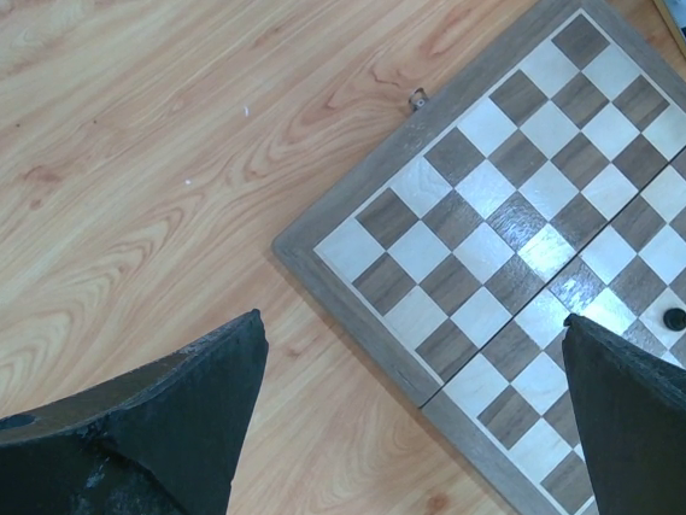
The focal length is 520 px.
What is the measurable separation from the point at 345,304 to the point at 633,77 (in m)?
0.25

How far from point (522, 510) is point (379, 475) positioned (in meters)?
0.10

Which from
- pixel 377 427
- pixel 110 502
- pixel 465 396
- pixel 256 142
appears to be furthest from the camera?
pixel 256 142

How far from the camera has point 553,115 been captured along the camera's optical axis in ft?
1.11

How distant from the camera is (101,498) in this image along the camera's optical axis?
77 mm

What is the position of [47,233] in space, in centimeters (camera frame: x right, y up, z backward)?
(-19.8, 1.6, -38.5)

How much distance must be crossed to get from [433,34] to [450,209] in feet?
0.45

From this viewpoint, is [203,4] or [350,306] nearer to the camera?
[350,306]

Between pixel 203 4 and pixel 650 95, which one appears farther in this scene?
pixel 203 4

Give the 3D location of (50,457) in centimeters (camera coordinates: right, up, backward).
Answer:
(-3.4, -2.4, -6.7)

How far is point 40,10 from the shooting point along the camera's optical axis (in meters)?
0.40

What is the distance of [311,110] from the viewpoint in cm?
37.9

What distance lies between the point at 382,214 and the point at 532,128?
0.12 meters

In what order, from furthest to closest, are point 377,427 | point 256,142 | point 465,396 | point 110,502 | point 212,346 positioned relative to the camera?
point 256,142, point 377,427, point 465,396, point 212,346, point 110,502

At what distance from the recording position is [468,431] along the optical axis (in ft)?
1.06

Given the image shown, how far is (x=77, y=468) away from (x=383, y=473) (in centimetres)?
31.0

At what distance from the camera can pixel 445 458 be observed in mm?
348

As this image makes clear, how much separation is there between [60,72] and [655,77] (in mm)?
416

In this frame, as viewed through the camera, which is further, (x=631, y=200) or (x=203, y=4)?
(x=203, y=4)

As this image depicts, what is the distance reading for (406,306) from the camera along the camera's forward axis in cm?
33.5

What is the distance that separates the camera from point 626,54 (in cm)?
33.8

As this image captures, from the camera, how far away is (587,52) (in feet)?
1.12

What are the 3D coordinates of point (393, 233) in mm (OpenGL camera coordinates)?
(34, 16, -341)
